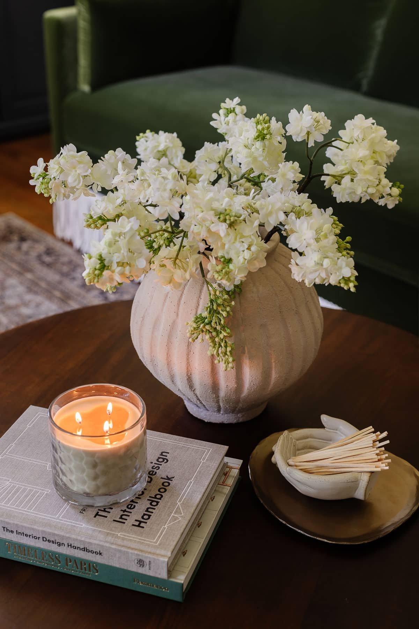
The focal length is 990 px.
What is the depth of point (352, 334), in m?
1.439
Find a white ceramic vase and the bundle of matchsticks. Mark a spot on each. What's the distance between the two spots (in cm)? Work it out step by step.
White ceramic vase: pixel (257, 340), depth ≈ 112.6 cm
Bundle of matchsticks: pixel (347, 455), depth ≈ 108.4 cm
Gap in the image plane ≈ 15.7 cm
Depth gap = 112.6 - 108.4 = 4.2 cm
Total distance = sqrt(gap in the image plane^2 + depth gap^2) = sqrt(15.7^2 + 4.2^2) = 16.3 cm
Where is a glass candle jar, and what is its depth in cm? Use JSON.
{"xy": [98, 445], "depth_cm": 101.5}
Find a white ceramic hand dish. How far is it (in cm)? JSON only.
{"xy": [321, 482], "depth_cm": 107.2}
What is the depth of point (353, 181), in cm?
107.9
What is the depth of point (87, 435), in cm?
101.7
